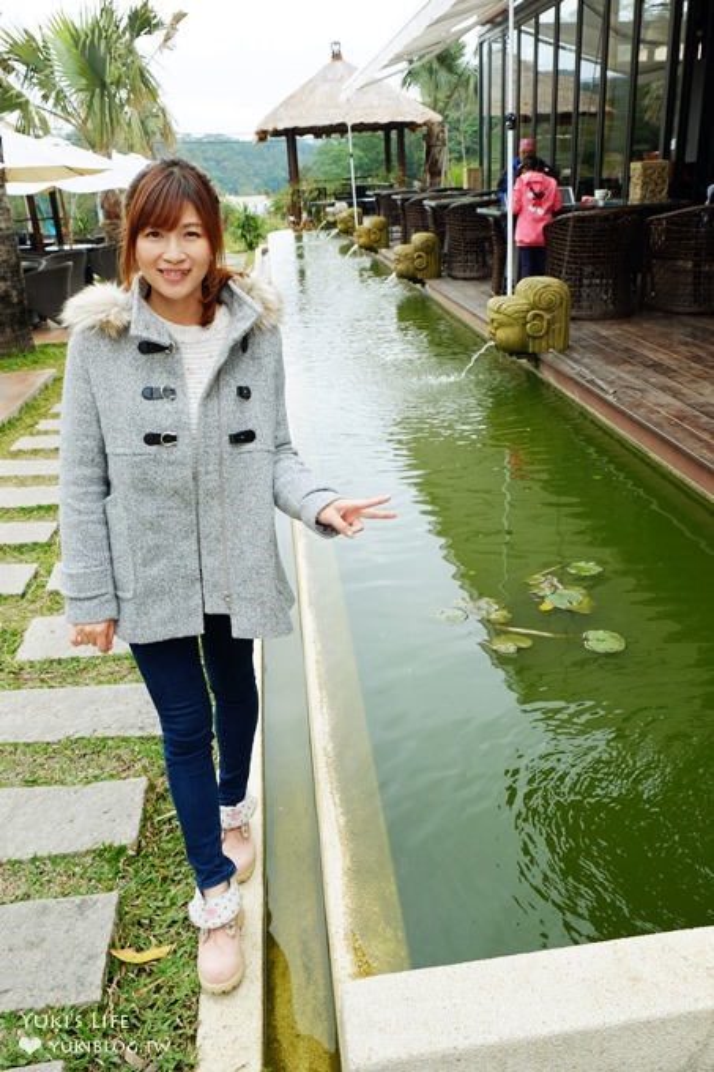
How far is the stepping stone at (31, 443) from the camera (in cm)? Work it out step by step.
Edges: (11, 445), (59, 442)
Actual size ~ 31.5 cm
Size in the image = sqrt((59 - 11)**2 + (445 - 442)**2) = 48 px
Focal length ~ 880 px
Depth = focal length * actual size / size in the image = 880 * 31.5 / 48 = 577.5 cm
